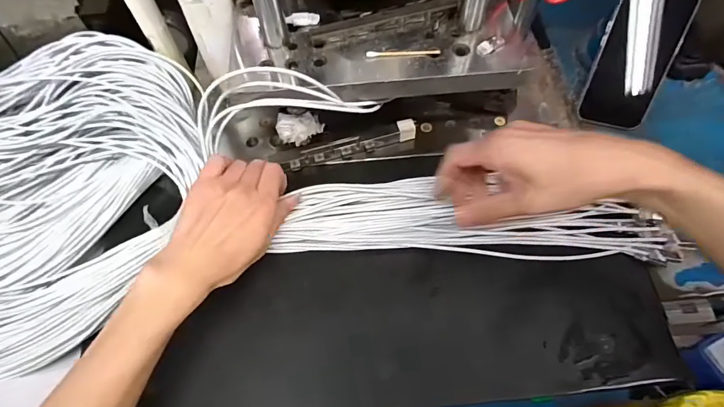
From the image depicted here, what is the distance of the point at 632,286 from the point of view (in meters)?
0.40

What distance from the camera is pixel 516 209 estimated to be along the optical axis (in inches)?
12.03

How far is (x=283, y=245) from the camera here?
0.41 metres

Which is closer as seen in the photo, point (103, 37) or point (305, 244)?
point (305, 244)

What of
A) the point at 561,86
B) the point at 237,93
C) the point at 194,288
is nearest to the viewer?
the point at 194,288

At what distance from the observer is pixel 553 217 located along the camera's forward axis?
0.43 meters

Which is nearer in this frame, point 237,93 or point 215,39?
point 237,93

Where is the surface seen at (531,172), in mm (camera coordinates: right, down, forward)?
(121, -22, 292)

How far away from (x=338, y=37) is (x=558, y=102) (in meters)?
0.29

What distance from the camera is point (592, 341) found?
0.38m

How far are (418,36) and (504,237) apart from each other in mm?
217

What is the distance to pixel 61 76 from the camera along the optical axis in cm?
44.2

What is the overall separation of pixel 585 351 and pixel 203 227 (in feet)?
1.17

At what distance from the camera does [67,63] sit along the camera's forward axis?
0.45 metres

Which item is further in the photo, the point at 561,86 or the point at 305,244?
the point at 561,86

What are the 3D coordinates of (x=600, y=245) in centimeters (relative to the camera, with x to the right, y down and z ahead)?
(23.8, 4.2, 40.9)

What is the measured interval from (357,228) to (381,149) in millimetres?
113

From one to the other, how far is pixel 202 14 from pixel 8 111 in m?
0.27

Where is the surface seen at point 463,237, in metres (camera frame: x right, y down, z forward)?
(0.102, 0.034, 0.413)

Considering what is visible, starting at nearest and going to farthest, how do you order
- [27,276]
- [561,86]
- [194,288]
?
[194,288] < [27,276] < [561,86]

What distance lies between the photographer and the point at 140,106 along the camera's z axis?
0.41 meters

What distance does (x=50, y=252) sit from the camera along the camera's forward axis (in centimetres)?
41.8

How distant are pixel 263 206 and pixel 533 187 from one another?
225mm
